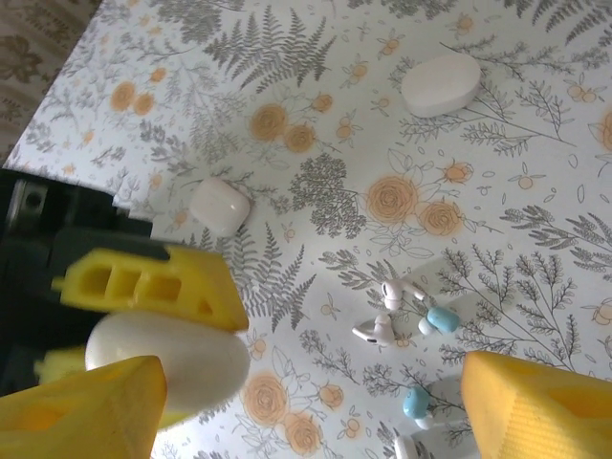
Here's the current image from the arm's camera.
The camera is separated from the bench located at column 535, row 221 by 264 mm.
The camera is separated from the spot at column 177, row 170 by 397 mm.
The camera is separated from the spot at column 432, row 42 by 322 mm.
The camera is separated from the spot at column 414, row 129 by 311 mm.
